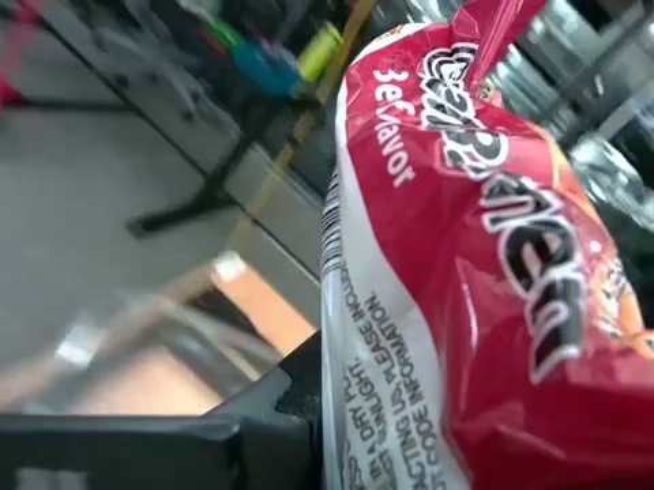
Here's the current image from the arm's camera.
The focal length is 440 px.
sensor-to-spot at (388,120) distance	0.08 meters
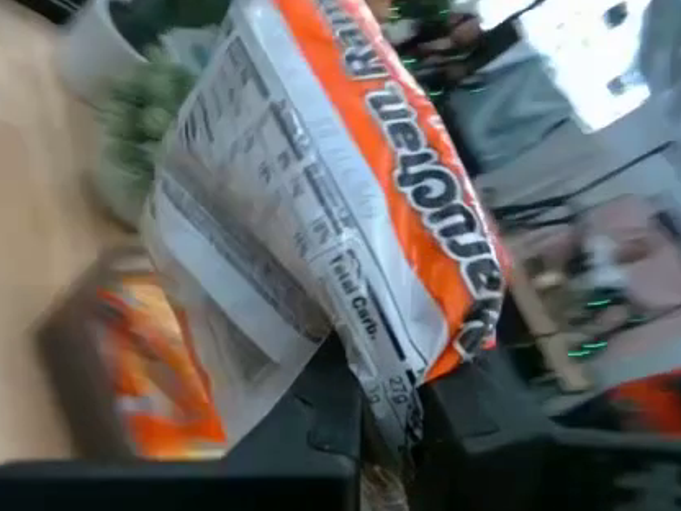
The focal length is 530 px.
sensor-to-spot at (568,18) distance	3.64 meters
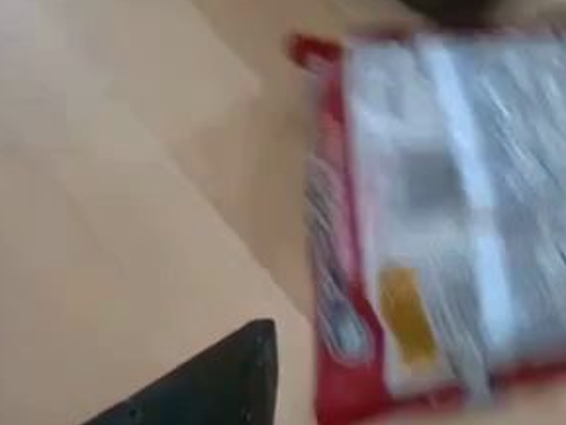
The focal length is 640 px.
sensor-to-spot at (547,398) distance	0.20 meters
